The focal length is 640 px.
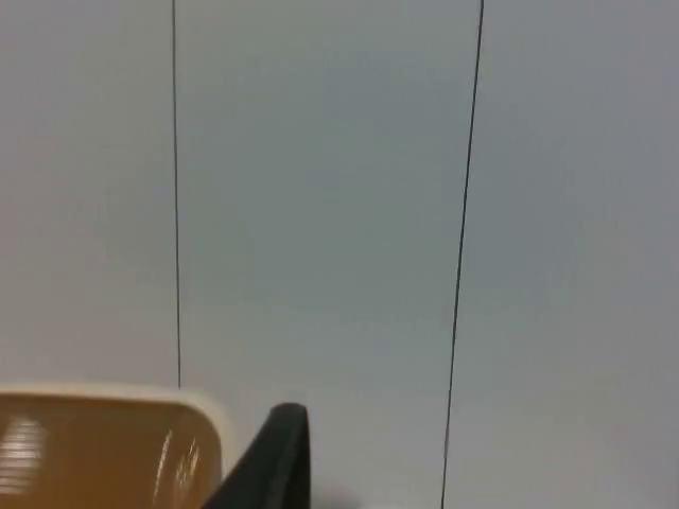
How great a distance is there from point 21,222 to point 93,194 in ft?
0.379

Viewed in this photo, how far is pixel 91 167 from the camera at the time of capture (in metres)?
0.879

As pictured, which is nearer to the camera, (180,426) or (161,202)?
(180,426)

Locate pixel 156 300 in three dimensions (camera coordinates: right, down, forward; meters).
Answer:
(-0.258, 0.039, 0.921)

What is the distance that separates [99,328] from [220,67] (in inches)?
16.17

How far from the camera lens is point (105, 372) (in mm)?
961

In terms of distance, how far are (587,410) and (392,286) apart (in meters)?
0.320

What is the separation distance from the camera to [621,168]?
807 mm

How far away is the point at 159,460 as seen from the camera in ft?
2.389

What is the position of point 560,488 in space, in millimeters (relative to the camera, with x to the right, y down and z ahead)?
(319, 309, 936)

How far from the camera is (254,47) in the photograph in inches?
32.15

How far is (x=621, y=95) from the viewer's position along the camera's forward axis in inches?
30.87

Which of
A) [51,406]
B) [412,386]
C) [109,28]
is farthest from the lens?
[412,386]

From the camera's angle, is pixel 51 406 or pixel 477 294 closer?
pixel 51 406

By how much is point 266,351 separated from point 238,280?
0.112 meters

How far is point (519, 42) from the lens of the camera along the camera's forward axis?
2.560 ft

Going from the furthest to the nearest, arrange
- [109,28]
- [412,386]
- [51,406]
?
1. [412,386]
2. [109,28]
3. [51,406]

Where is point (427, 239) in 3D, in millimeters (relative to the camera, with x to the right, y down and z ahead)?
(117, -45, 855)

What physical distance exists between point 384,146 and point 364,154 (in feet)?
0.090

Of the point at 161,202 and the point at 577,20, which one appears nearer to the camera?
the point at 577,20

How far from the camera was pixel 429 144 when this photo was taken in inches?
32.38

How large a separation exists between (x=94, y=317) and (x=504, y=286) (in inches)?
22.78

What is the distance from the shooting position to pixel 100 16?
0.826 m
